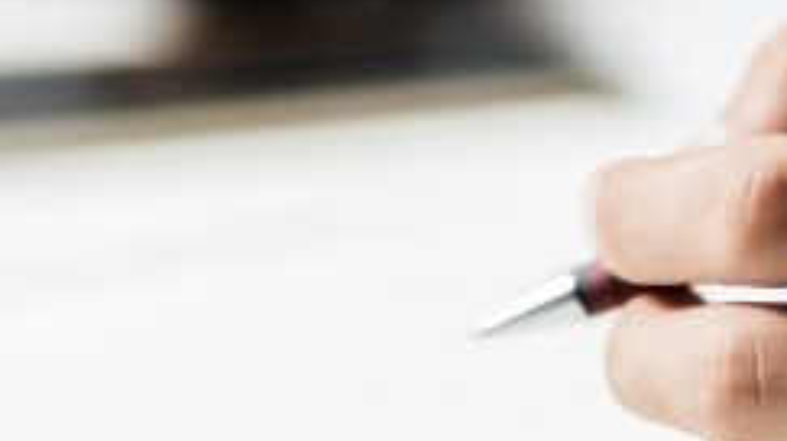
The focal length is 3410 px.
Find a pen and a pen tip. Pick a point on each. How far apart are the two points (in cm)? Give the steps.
Pen: pixel (561, 299), depth ≈ 47.0 cm
Pen tip: pixel (532, 306), depth ≈ 47.2 cm
Gap in the image plane ≈ 0.4 cm
Depth gap = 47.2 - 47.0 = 0.2 cm
Straight-line distance = sqrt(gap in the image plane^2 + depth gap^2) = sqrt(0.4^2 + 0.2^2) = 0.4 cm
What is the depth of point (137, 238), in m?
0.657
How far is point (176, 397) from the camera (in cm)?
53.3
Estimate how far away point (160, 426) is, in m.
0.517
